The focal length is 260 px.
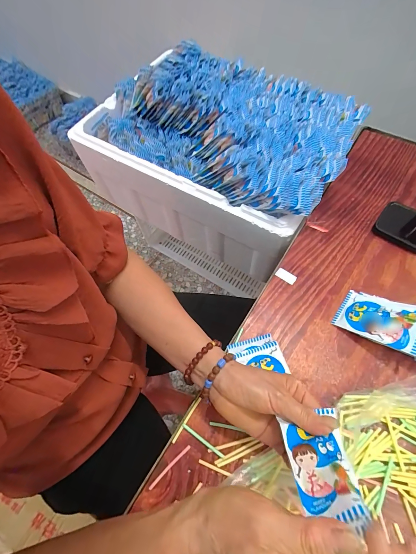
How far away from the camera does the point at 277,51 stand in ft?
1.625

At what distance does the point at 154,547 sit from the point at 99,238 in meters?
0.286

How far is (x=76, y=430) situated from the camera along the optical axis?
1.116 feet

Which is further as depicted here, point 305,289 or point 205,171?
point 205,171

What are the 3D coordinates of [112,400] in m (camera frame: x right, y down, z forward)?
(-0.133, 0.170, 0.356)

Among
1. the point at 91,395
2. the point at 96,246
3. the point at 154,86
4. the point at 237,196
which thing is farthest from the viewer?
the point at 154,86

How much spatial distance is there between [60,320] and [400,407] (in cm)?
40.4

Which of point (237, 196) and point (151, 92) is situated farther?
point (151, 92)

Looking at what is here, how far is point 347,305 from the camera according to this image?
1.289 ft

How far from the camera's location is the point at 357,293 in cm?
40.2

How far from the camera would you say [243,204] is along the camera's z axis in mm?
487

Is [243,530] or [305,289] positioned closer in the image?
[243,530]

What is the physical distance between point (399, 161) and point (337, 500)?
2.015ft

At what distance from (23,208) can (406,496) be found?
1.552 feet

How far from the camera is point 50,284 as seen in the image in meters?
0.225

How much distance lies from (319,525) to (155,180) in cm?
55.7

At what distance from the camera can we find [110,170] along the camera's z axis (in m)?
0.620

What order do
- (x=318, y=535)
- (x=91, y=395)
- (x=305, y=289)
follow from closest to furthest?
(x=318, y=535) < (x=91, y=395) < (x=305, y=289)

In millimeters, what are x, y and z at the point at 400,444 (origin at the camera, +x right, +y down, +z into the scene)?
(236, 205, 314)

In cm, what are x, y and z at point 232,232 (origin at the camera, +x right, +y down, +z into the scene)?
(5.1, -9.3, 53.8)

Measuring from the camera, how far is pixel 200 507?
200 mm

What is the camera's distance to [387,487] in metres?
0.292

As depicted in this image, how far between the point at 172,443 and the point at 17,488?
206 millimetres
